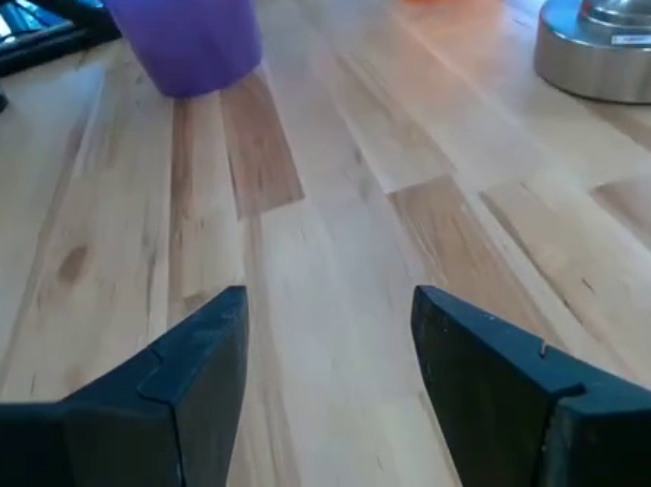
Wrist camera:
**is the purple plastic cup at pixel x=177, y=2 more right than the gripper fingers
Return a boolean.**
False

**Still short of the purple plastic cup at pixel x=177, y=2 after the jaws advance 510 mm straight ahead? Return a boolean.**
False

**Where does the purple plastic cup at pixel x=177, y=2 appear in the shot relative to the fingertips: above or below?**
Above

